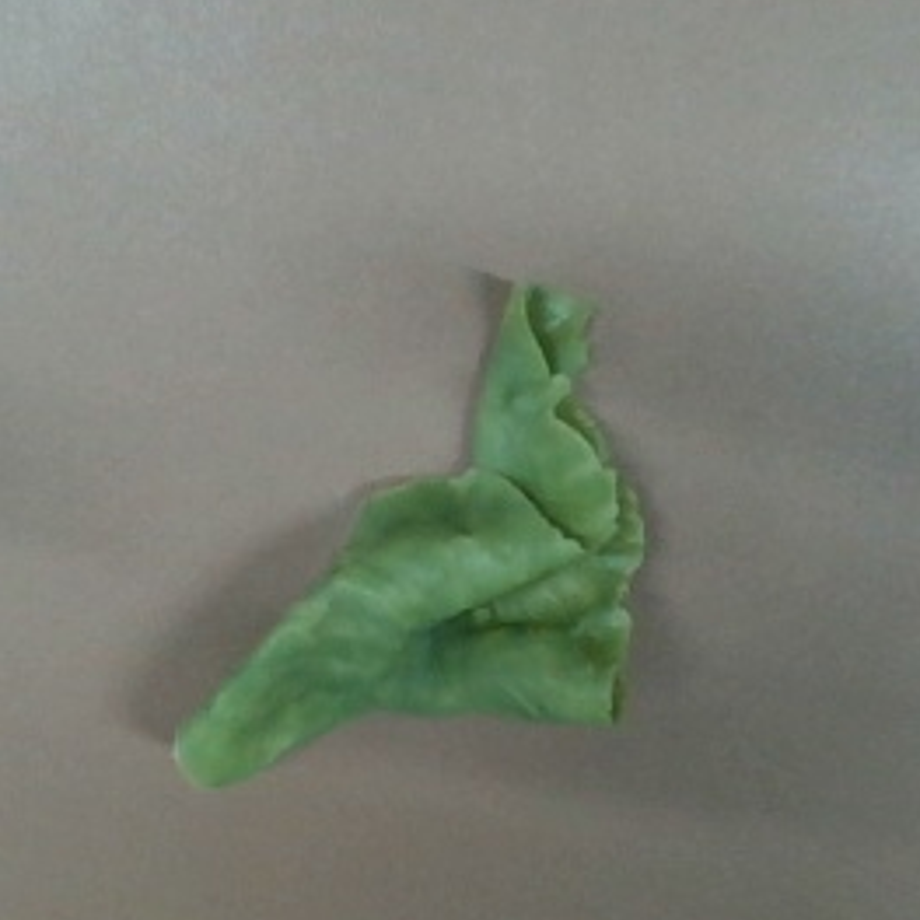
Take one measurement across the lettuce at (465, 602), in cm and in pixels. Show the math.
Physical size: about 7.4 cm
Endpoints: (358, 521), (615, 715)
Apparent size = sqrt((615 - 358)^2 + (715 - 521)^2) = 322 px
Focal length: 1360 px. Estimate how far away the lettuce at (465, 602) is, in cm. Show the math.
Depth = focal length * physical size / apparent size = 1360 * 7.4 / 322 = 31.3 cm
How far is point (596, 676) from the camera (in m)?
0.310
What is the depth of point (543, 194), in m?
0.299
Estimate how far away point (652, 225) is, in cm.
30.1
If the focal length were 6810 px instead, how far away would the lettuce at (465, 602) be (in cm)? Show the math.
Depth = focal length * physical size / apparent size = 6810 * 7.4 / 322 = 156.5 cm
